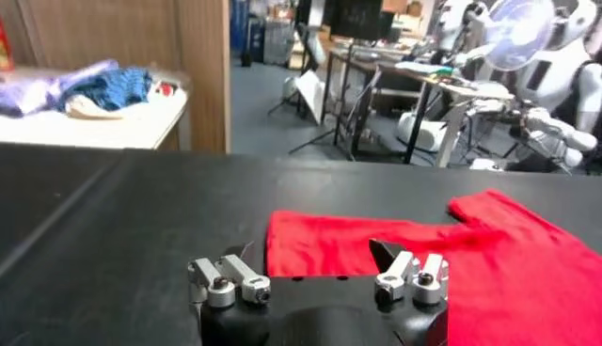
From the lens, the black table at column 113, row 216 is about 16.1 in away.
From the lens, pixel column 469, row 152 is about 118.9 in away.
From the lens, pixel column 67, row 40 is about 43.9 in away.
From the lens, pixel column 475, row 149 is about 123.7 in away.
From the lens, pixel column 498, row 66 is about 59.9 in away.
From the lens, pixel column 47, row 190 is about 17.3 in away.
